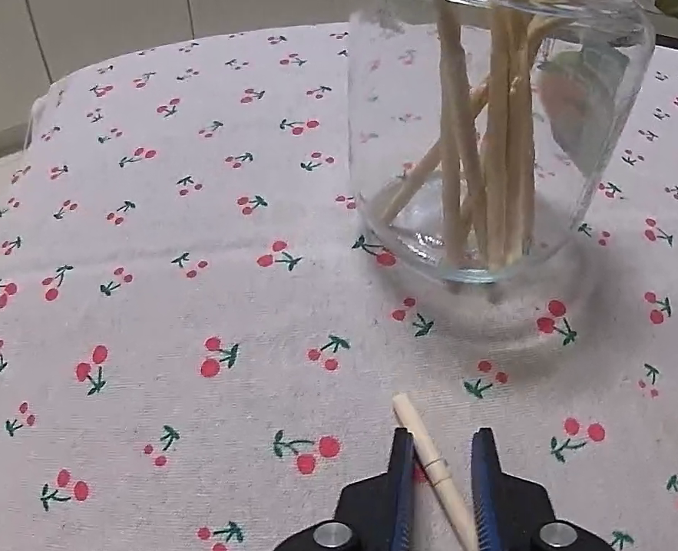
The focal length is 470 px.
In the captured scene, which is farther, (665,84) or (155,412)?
(665,84)

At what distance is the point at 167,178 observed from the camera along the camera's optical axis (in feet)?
0.649

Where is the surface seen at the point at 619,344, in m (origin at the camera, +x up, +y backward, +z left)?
(-0.022, -0.139, -0.094)

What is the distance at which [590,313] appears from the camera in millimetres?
147

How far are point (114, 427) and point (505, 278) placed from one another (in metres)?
0.136

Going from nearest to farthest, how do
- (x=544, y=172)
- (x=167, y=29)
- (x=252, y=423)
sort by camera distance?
(x=544, y=172), (x=252, y=423), (x=167, y=29)

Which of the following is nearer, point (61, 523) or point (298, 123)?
point (61, 523)

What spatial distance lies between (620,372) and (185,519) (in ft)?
0.463

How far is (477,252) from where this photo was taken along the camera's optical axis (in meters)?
0.143

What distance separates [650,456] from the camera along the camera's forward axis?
11.3 centimetres

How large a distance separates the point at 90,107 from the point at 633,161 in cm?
30.1

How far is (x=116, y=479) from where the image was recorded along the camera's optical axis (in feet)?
0.392

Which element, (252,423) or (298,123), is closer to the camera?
(252,423)

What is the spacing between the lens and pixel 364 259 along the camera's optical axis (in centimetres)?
16.6

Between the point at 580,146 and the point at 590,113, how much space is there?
0.011 m

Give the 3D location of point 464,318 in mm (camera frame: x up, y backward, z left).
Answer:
(-14, -149, -41)

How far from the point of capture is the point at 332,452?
12.4cm

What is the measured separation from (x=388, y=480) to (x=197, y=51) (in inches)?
11.01

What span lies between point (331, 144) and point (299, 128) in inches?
0.79

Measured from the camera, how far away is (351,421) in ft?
0.425

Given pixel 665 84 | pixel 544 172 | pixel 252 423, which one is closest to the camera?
pixel 544 172

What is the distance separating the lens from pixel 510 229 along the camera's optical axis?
0.129 metres

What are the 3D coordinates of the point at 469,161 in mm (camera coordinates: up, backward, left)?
(28, -108, -30)
